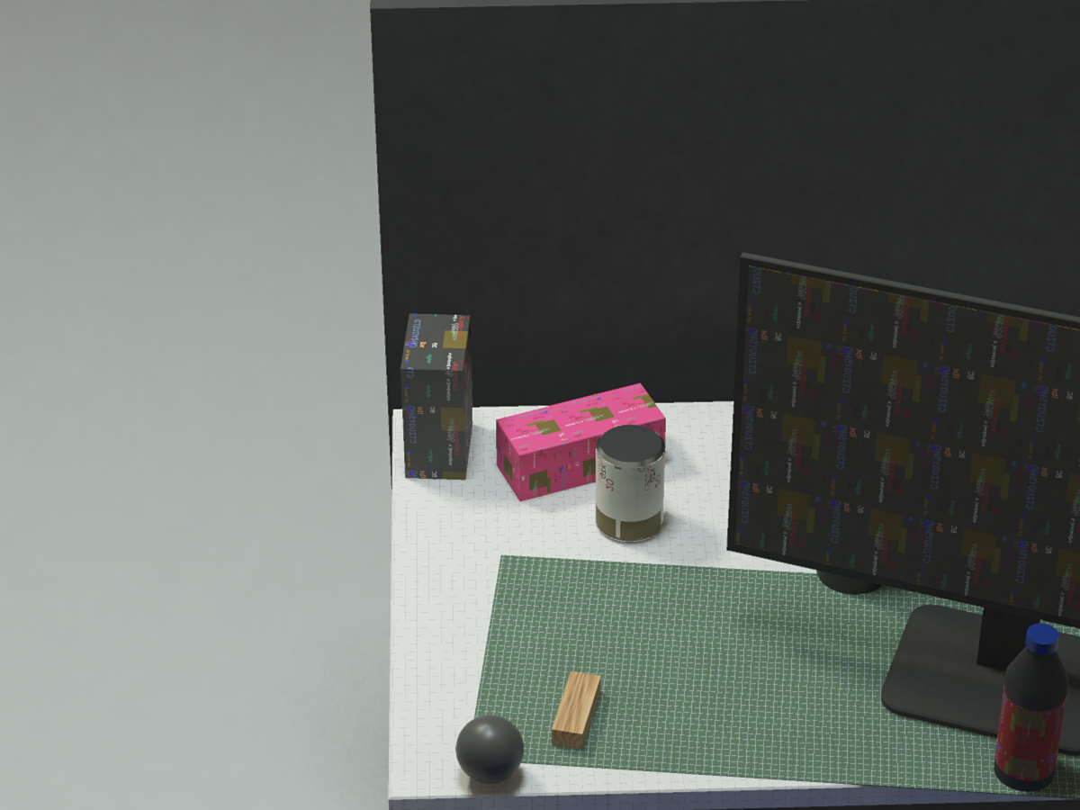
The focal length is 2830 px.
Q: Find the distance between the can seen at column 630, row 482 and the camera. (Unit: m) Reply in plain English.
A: 3.00 m from the camera.
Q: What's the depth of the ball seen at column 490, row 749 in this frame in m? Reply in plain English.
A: Around 2.72 m.
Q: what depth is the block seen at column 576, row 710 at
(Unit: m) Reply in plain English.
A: Roughly 2.82 m.
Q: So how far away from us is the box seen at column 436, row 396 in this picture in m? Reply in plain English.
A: Roughly 3.08 m from the viewpoint.
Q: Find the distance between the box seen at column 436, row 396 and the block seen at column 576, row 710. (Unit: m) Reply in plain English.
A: About 0.43 m.
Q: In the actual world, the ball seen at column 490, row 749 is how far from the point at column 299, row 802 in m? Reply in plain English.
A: Estimated: 1.33 m.
